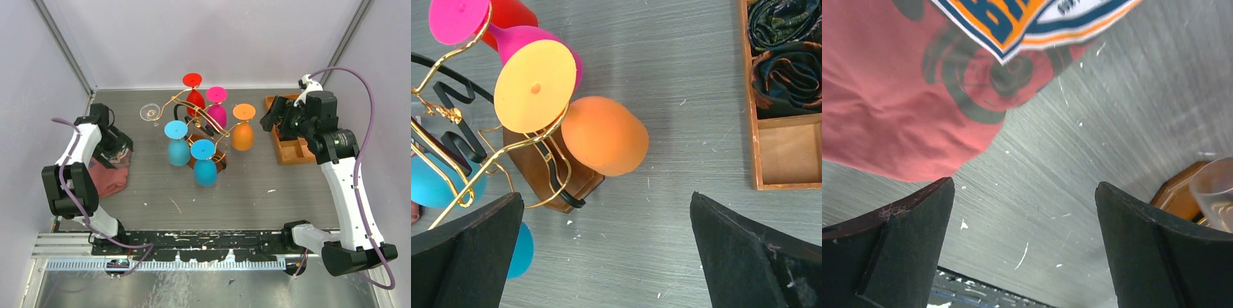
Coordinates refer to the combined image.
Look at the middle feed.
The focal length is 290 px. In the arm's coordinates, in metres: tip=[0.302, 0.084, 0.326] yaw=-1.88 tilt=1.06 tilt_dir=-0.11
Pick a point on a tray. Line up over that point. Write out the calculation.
Tray: pixel (791, 149)
Where the gripper would land: (677, 205)
Offset right in the picture ≈ 0.157 m
Offset up in the picture ≈ 0.073 m
Picture right, in the arm's axes = (cos(yaw), sin(yaw)) = (cos(-1.88), sin(-1.88)) = (-0.304, -0.953)
Picture up, in the arm's axes = (-sin(yaw), cos(yaw)) = (0.953, -0.304)
Move = offset right × picture right + offset up × picture up = 0.157 × (-0.304, -0.953) + 0.073 × (0.953, -0.304) = (0.022, -0.172) m
Target = tip + move = (0.302, 0.084) + (0.022, -0.172) = (0.324, -0.088) m
Distance to move = √(0.022² + (-0.172)²) = 0.173 m
Lined up to begin with (within 0.02 m)? 0.173 ≥ 0.02, so no
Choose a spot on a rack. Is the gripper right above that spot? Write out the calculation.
Rack: pixel (532, 168)
Where the gripper would land: (677, 205)
Offset right in the picture ≈ -0.248 m
Offset up in the picture ≈ 0.067 m
Picture right, in the arm's axes = (cos(yaw), sin(yaw)) = (cos(-1.88), sin(-1.88)) = (-0.304, -0.953)
Picture up, in the arm's axes = (-sin(yaw), cos(yaw)) = (0.953, -0.304)
Move = offset right × picture right + offset up × picture up = -0.248 × (-0.304, -0.953) + 0.067 × (0.953, -0.304) = (0.139, 0.216) m
Target = tip + move = (0.302, 0.084) + (0.139, 0.216) = (0.441, 0.300) m
Distance to move = √(0.139² + 0.216²) = 0.257 m
Lined up (within 0.02 m)? 0.257 ≥ 0.02, so no
